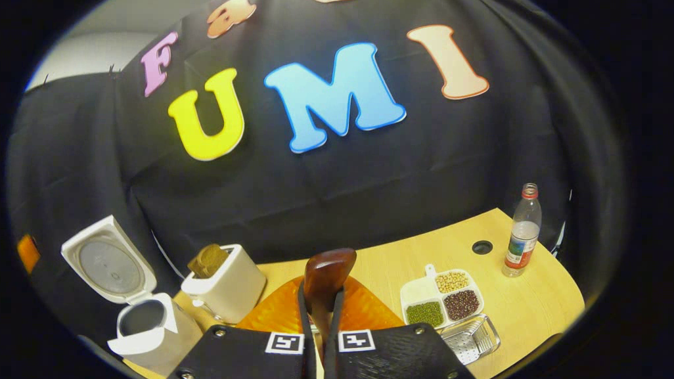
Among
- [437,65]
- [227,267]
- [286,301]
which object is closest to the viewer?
[286,301]

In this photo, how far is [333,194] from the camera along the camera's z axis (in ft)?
2.084

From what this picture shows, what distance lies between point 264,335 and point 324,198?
22.87 inches

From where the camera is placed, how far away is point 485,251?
0.399 metres

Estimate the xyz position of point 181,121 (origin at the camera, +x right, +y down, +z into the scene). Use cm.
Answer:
(-54.3, -27.2, 56.1)

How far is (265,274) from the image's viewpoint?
0.609 metres

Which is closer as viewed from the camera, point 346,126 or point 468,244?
point 468,244

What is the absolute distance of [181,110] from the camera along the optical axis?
1.794 ft

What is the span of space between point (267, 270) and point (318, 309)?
23.81 inches

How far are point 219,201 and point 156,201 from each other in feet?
1.130

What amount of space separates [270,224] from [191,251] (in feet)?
1.478

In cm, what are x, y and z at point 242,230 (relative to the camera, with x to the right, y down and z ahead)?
(-33.7, 17.2, 69.7)

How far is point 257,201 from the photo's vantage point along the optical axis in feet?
2.164

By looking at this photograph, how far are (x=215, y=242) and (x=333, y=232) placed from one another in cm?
47.6

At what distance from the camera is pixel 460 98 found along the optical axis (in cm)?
50.4

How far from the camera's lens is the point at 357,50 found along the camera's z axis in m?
0.499

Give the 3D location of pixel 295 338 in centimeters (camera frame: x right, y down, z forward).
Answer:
(-1.4, 6.7, 6.3)

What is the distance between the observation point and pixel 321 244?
69.3 centimetres

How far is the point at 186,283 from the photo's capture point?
0.371 m

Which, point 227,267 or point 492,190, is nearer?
point 227,267

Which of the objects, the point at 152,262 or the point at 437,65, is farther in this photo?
the point at 152,262

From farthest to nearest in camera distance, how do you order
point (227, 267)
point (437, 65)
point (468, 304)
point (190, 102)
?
point (190, 102) → point (437, 65) → point (227, 267) → point (468, 304)

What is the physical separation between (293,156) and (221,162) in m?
0.258
